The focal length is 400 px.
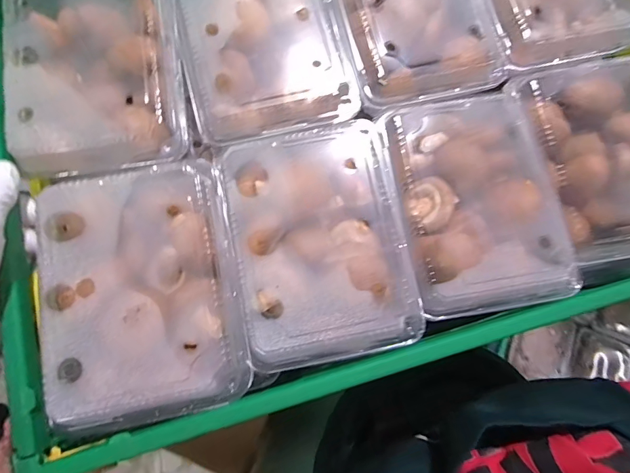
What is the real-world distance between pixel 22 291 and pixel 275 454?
80.4 cm

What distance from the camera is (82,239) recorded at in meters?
0.262

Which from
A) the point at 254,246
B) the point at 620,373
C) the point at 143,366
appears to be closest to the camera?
the point at 143,366

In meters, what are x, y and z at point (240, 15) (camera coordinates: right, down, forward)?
(-0.059, -0.175, 0.316)

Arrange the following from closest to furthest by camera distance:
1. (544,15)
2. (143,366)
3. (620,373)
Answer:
(143,366)
(544,15)
(620,373)

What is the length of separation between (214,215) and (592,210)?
1.029 feet

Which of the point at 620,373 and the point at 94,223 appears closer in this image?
the point at 94,223

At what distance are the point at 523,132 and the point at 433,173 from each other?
0.082 meters

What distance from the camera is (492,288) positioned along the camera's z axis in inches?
11.37

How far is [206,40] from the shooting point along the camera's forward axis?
0.307 metres

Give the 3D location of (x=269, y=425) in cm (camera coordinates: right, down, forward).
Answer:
(-10.7, 44.2, 93.2)

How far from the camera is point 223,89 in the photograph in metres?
0.305

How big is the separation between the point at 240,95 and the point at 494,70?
0.219m

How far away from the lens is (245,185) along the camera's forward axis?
31.8 centimetres

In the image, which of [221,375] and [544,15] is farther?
[544,15]

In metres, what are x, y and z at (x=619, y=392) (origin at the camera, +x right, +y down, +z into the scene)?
(0.216, 0.110, 0.284)

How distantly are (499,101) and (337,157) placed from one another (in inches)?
5.80

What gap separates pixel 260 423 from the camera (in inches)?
36.25

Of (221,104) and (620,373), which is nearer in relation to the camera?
(221,104)

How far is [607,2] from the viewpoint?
37.4 cm

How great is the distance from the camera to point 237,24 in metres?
0.315

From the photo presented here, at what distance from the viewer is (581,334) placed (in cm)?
94.6

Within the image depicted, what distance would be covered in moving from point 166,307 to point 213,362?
47 mm
